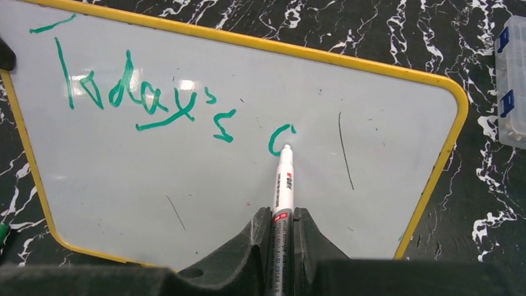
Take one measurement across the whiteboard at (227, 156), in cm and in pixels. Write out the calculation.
Actual size ≈ 29.0 cm
Edges: (15, 114), (427, 197)
Size in the image = sqrt((427 - 15)^2 + (197 - 114)^2) = 420 px
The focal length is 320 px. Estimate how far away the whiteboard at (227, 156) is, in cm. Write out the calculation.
Distance = focal length * actual size / size in the image = 320 * 29.0 / 420 = 22.1 cm
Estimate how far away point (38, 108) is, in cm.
21.6
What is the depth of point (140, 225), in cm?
25.9
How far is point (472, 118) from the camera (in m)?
0.41
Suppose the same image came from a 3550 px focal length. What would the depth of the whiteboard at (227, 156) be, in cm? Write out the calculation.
Distance = focal length * actual size / size in the image = 3550 * 29.0 / 420 = 245.1 cm
